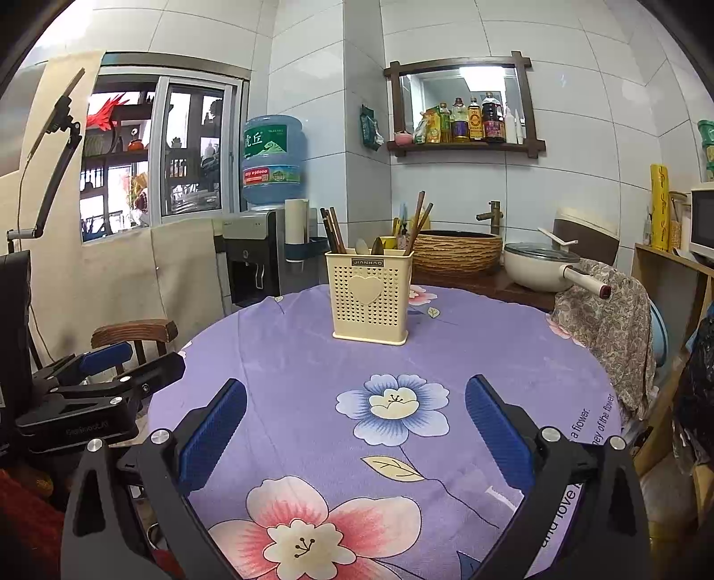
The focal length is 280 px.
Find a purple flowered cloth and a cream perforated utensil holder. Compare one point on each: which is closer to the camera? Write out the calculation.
Purple flowered cloth: pixel (355, 466), depth: about 22.7 cm
Cream perforated utensil holder: pixel (368, 287), depth: about 44.6 cm
Comparison: 22.7 < 44.6
Closer to the camera: purple flowered cloth
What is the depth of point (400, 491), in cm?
19.3
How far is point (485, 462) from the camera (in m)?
0.208
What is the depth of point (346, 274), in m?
0.451
